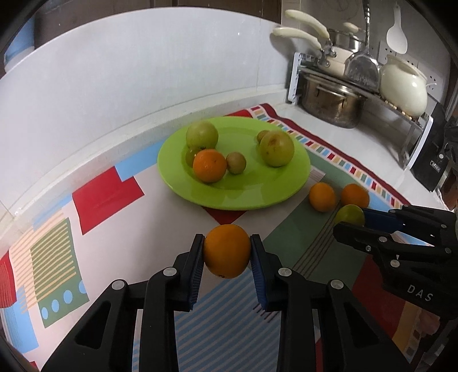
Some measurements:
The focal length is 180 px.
Hey, can you tell me whether the orange @ column 226, row 244 is closer to the camera or farther from it than the lime-green plate @ column 261, row 186?

closer

Quick check: is the orange @ column 226, row 244 less than 4.6 cm wide? Return a boolean.

true

Looking from the orange @ column 226, row 244 in the image, is the lime-green plate @ column 261, row 186 up or down?

up

